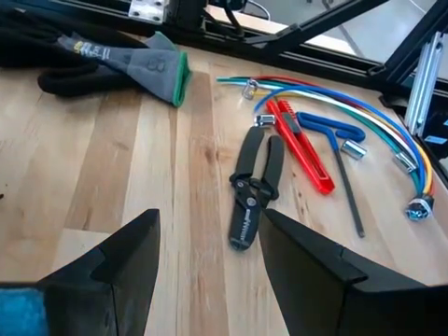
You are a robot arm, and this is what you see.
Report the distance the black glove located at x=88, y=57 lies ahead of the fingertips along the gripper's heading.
257 millimeters

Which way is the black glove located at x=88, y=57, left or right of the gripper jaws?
left

